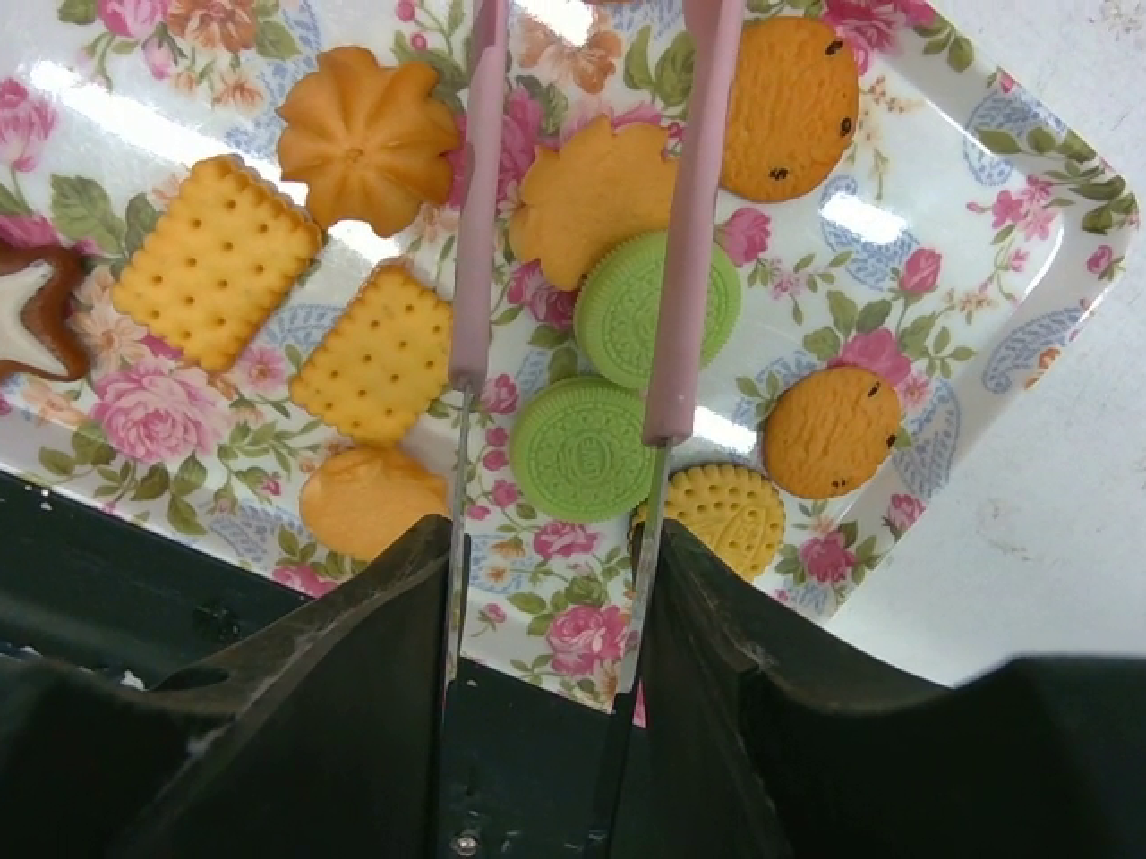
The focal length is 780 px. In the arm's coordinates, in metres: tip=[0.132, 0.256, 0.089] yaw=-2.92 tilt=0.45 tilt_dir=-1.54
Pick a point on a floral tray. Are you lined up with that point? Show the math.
Floral tray: pixel (33, 111)
Where the gripper would land: (525, 378)
Error right in the image ≈ -0.113 m
Error up in the image ≈ 0.071 m
Image right, in the arm's axes = (cos(yaw), sin(yaw)) = (cos(-2.92), sin(-2.92)) = (-0.976, -0.220)
Image up, in the arm's axes = (-sin(yaw), cos(yaw)) = (0.220, -0.976)
Move = error right · image right + error up · image up = -0.113 · (-0.976, -0.220) + 0.071 · (0.220, -0.976) = (0.126, -0.044) m
New position = tip + move = (0.132, 0.256) + (0.126, -0.044) = (0.258, 0.212) m
Distance to move = √(0.126² + (-0.044)²) = 0.133 m
Lined up (within 0.02 m)? 0.133 ≥ 0.02, so no
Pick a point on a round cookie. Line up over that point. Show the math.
Round cookie: pixel (833, 421)
Where the gripper would land: (525, 378)
Error right in the image ≈ 0.090 m
Error up in the image ≈ -0.015 m
Image right, in the arm's axes = (cos(yaw), sin(yaw)) = (cos(-2.92), sin(-2.92)) = (-0.976, -0.220)
Image up, in the arm's axes = (-sin(yaw), cos(yaw)) = (0.220, -0.976)
Move = error right · image right + error up · image up = 0.090 · (-0.976, -0.220) + (-0.015) · (0.220, -0.976) = (-0.091, -0.005) m
New position = tip + move = (0.132, 0.256) + (-0.091, -0.005) = (0.041, 0.251) m
Distance to move = √((-0.091)² + (-0.005)²) = 0.091 m
Lined up before moving (within 0.02 m)? 0.091 ≥ 0.02, so no
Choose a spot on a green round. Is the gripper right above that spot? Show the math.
Green round: pixel (622, 290)
Where the gripper would land: (525, 378)
Error right in the image ≈ 0.023 m
Error up in the image ≈ 0.030 m
Image right, in the arm's axes = (cos(yaw), sin(yaw)) = (cos(-2.92), sin(-2.92)) = (-0.976, -0.220)
Image up, in the arm's axes = (-sin(yaw), cos(yaw)) = (0.220, -0.976)
Move = error right · image right + error up · image up = 0.023 · (-0.976, -0.220) + 0.030 · (0.220, -0.976) = (-0.016, -0.034) m
New position = tip + move = (0.132, 0.256) + (-0.016, -0.034) = (0.116, 0.222) m
Distance to move = √((-0.016)² + (-0.034)²) = 0.038 m
Lined up (within 0.02 m)? 0.038 ≥ 0.02, so no
